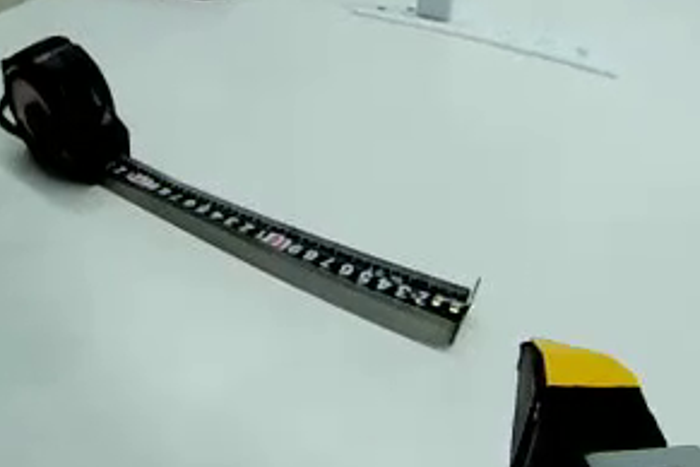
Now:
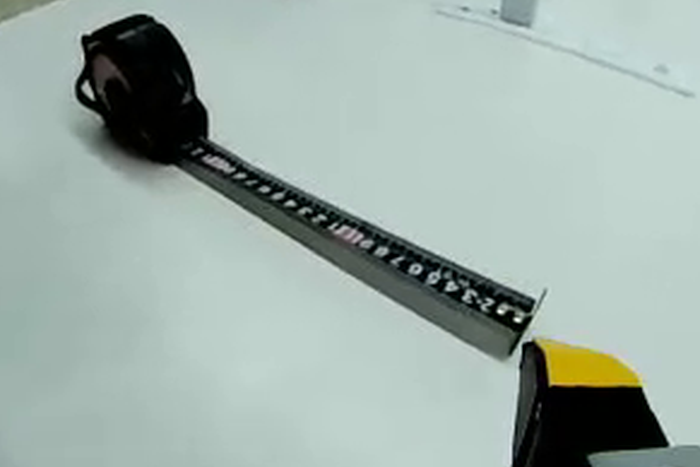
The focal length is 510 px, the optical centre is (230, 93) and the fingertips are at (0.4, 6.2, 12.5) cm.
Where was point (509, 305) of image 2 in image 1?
[444, 296]
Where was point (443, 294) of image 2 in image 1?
[377, 292]
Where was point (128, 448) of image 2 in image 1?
out of view
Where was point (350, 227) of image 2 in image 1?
[277, 234]
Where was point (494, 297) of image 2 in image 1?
[428, 290]
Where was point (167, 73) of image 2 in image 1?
[85, 94]
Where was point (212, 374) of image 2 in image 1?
[157, 389]
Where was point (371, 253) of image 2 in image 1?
[301, 258]
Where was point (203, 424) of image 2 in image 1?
[154, 439]
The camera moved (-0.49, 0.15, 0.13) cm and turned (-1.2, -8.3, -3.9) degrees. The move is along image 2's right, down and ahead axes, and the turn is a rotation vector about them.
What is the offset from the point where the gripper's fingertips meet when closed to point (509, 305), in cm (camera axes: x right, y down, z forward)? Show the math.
Same point in image 1: (444, 296)
Lens distortion: too large to triangulate
Estimated depth ≈ 18.9 cm
Right of the camera ≈ 12.5 cm
Down from the camera ≈ 9.5 cm
Offset = (right, down, depth) − fingertips = (12.5, 9.5, 18.9) − (0.4, 6.2, 12.5) = (12.1, 3.3, 6.4) cm
Between the fingers? no
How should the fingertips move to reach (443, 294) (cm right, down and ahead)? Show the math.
Same point in image 1: (377, 292)
Lens distortion: too large to triangulate
Estimated depth ≈ 20.4 cm
Right of the camera ≈ 9.7 cm
Down from the camera ≈ 9.1 cm
Offset = (right, down, depth) − fingertips = (9.7, 9.1, 20.4) − (0.4, 6.2, 12.5) = (9.3, 2.9, 7.9) cm
Between the fingers? no
